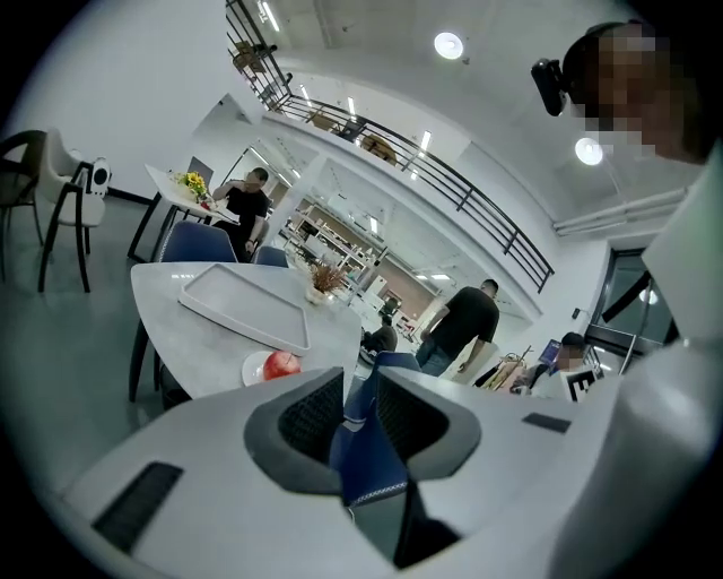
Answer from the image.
Need depth of the apple from the camera. (in centimetres) Number only. Write "missing" for anything that's not in the picture.
Answer: 31
The point at (481, 233): less than 100 cm from camera? Answer yes or no.
Answer: no
At what distance from the camera does the point at (499, 221) appear in centimetres? Number only.
Answer: 269
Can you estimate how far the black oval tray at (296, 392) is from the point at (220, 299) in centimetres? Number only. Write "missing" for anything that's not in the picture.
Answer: missing
